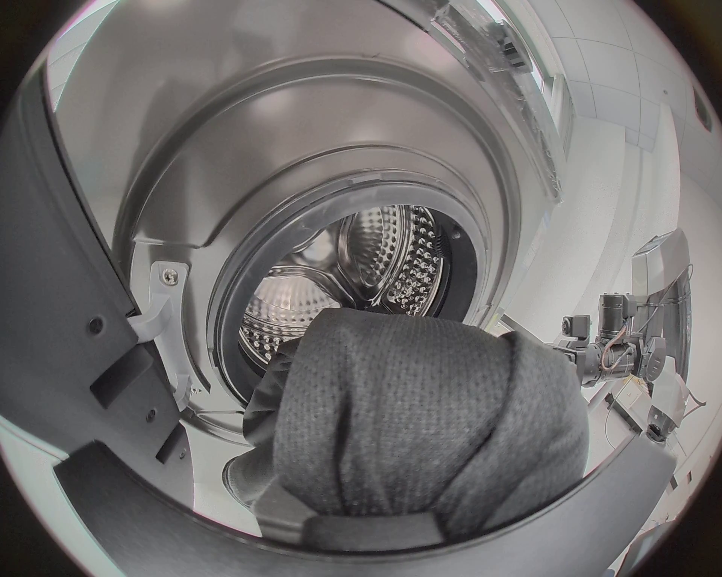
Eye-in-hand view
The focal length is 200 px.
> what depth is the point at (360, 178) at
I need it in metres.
Approximately 0.107 m.
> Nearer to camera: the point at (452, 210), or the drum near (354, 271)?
The point at (452, 210).
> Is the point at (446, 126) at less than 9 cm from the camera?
No.
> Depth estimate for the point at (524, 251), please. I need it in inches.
Approximately 10.1 in.
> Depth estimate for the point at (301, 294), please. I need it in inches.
Approximately 18.5 in.
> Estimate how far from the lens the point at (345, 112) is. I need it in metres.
Approximately 0.087 m.
